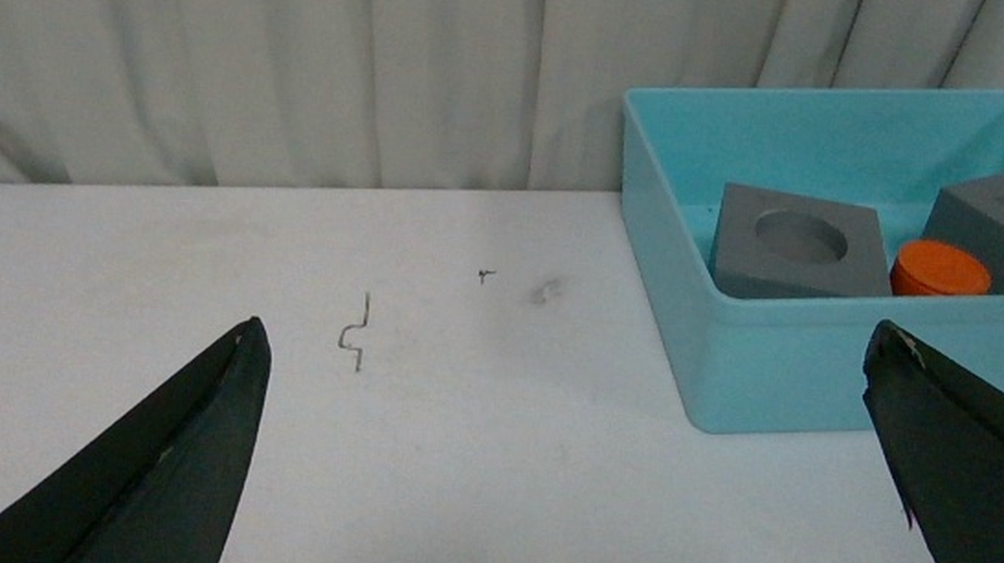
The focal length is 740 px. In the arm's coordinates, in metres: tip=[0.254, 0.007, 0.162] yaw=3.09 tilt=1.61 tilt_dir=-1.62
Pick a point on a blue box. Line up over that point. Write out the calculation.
Blue box: at (766, 364)
Spot straight below the gripper: below the image
Gap right in the image ≈ 0.139 m
Gap up in the image ≈ 0.199 m
Image right, in the arm's axes = (cos(yaw), sin(yaw)) = (cos(3.09), sin(3.09)) = (-0.999, 0.052)
Image up, in the arm's axes = (-sin(yaw), cos(yaw)) = (-0.052, -0.999)
Move = gap right × image right + gap up × image up = 0.139 × (-0.999, 0.052) + 0.199 × (-0.052, -0.999) = (-0.149, -0.192) m
New position = tip + move = (0.254, 0.007) + (-0.149, -0.192) = (0.105, -0.185) m
Distance to move = √((-0.149)² + (-0.192)²) = 0.243 m
Lined up to begin with (within 0.02 m)? 0.243 ≥ 0.02, so no
